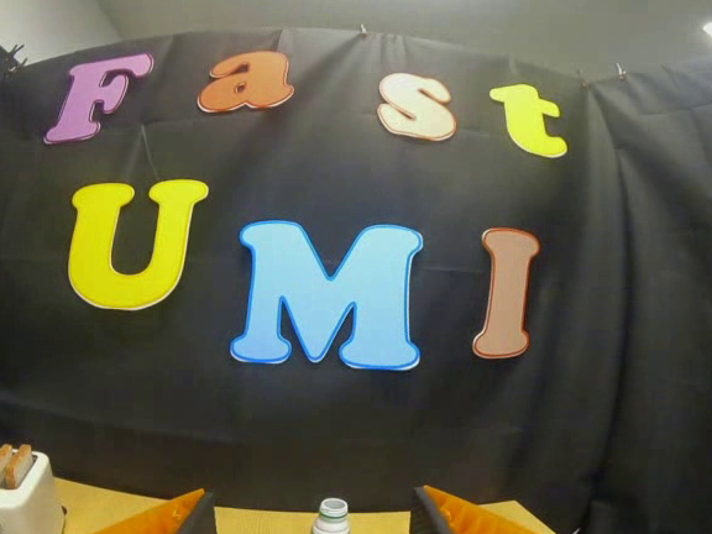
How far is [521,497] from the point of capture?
0.749 meters

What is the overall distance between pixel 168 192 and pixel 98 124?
303mm

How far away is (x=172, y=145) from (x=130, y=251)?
26.8 centimetres

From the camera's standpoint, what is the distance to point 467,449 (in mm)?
741

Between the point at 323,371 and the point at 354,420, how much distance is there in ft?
0.417

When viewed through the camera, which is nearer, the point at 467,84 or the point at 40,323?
the point at 40,323

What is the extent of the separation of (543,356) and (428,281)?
32.3 cm

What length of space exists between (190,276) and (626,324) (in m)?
0.970

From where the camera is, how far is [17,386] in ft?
2.026

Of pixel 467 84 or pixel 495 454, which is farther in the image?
pixel 467 84

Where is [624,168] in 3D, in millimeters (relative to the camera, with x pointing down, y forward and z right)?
(-333, 873, 705)

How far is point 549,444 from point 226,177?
37.24 inches

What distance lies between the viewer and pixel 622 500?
66.4cm

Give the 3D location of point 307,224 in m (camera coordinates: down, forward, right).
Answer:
(-0.094, 0.761, -0.090)

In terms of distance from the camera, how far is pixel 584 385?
0.775m

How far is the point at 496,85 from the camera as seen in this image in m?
0.887

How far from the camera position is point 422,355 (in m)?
0.754

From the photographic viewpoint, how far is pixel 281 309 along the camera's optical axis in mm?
729

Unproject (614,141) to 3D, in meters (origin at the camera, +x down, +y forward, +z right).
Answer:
(-0.429, 0.898, 0.704)

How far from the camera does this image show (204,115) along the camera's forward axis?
772 mm

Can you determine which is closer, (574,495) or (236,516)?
(236,516)
